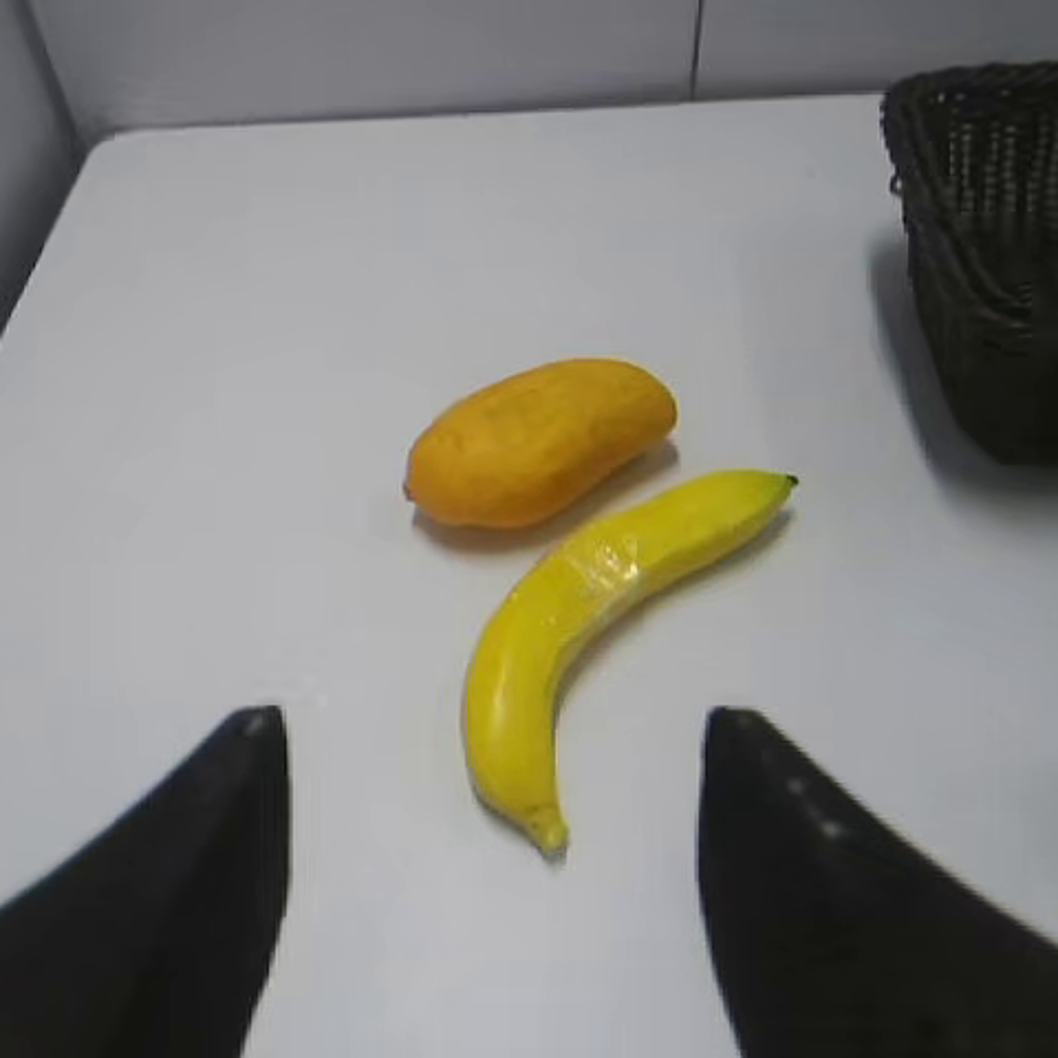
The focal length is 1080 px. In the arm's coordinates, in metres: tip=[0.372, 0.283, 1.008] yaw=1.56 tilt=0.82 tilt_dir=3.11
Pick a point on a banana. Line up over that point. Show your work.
Banana: at (591, 627)
Spot straight below the gripper: (461, 958)
Offset right in the picture ≈ 0.046 m
Offset up in the picture ≈ 0.112 m
Picture right, in the arm's axes = (cos(yaw), sin(yaw)) = (cos(1.56), sin(1.56)) = (0.011, 1.000)
Picture up, in the arm's axes = (-sin(yaw), cos(yaw)) = (-1.000, 0.011)
Move = offset right × picture right + offset up × picture up = 0.046 × (0.011, 1.000) + 0.112 × (-1.000, 0.011) = (-0.111, 0.047) m
Goal = tip + move = (0.372, 0.283) + (-0.111, 0.047) = (0.261, 0.330) m
Length of the move = √((-0.111)² + 0.047²) = 0.121 m
Lined up already (within 0.02 m)? 0.121 ≥ 0.02, so no
